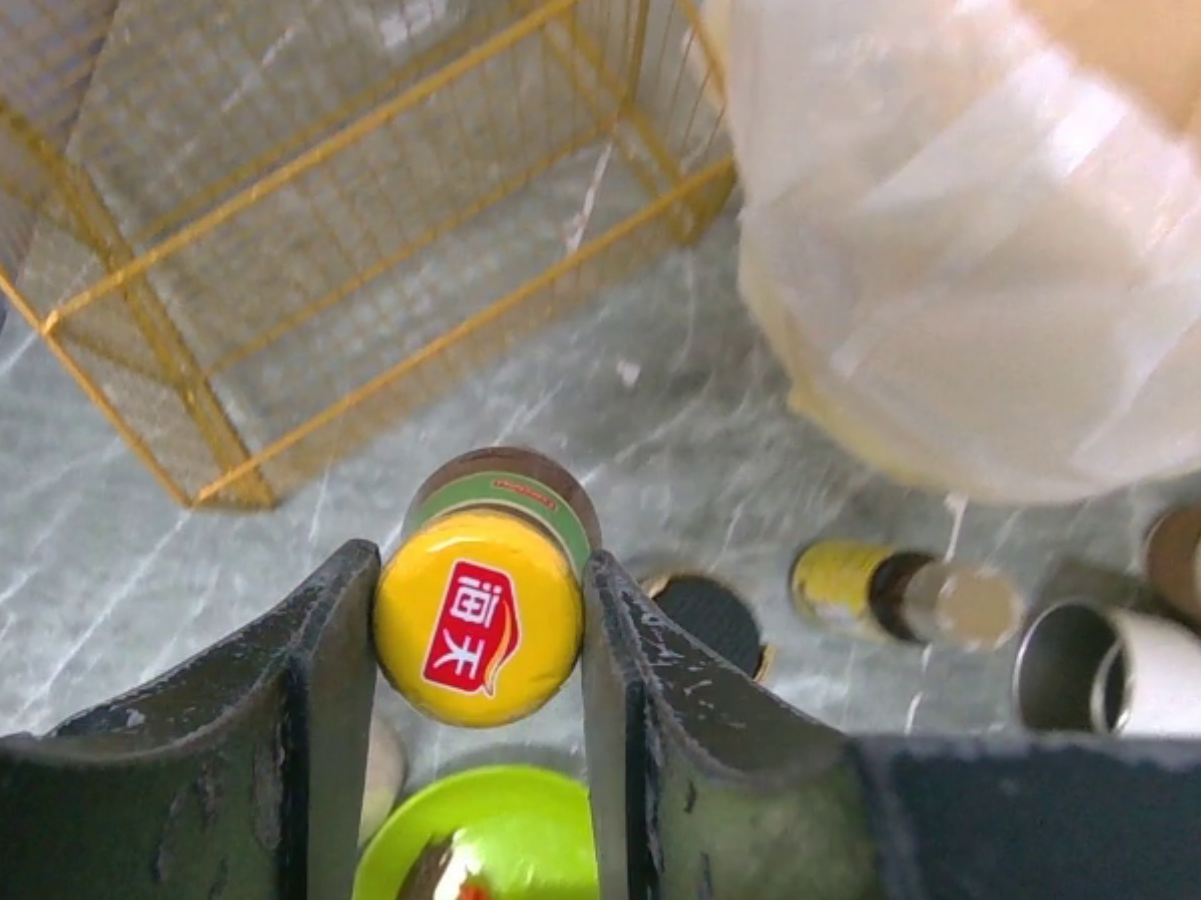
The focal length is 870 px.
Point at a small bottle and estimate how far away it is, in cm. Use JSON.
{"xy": [881, 592], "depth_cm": 32.6}
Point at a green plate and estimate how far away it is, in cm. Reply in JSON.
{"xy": [514, 818], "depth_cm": 42.0}
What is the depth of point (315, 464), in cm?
44.4
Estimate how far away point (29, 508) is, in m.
0.445
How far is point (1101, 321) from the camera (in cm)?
21.8
